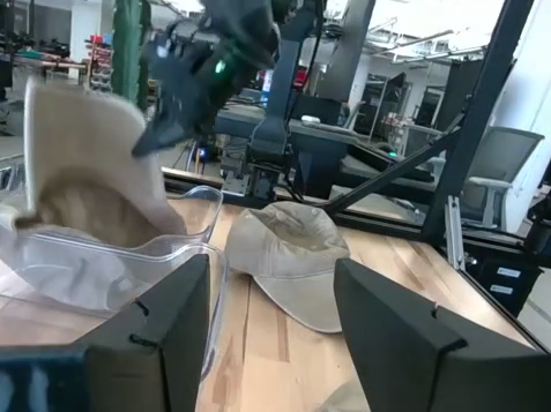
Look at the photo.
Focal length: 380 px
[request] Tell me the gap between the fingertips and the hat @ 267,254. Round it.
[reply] 0.27 metres.
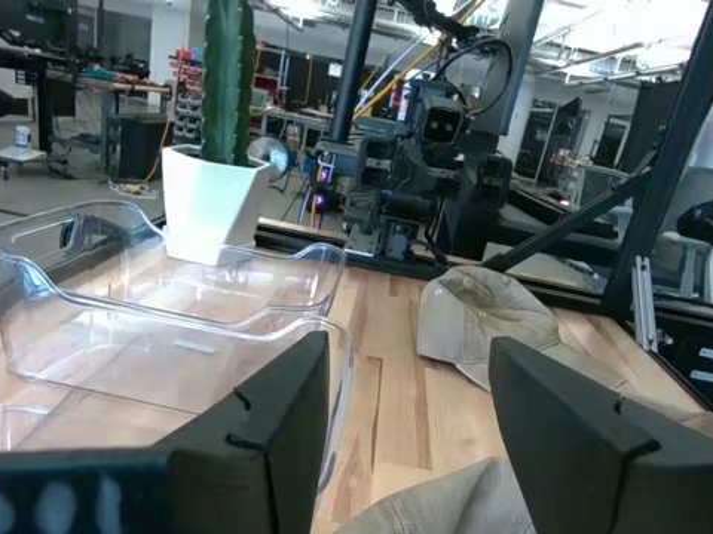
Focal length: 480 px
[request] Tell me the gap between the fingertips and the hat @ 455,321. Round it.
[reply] 0.30 metres.
